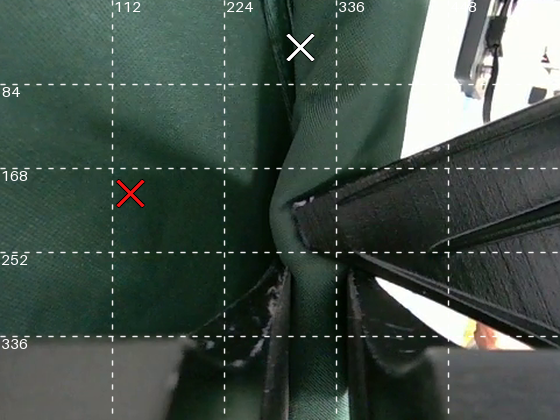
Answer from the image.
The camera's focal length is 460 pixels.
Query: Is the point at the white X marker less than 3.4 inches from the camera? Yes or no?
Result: No.
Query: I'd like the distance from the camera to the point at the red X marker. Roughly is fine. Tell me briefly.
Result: 4 inches or so.
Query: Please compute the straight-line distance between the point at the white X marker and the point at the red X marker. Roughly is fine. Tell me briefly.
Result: I get 2 inches.
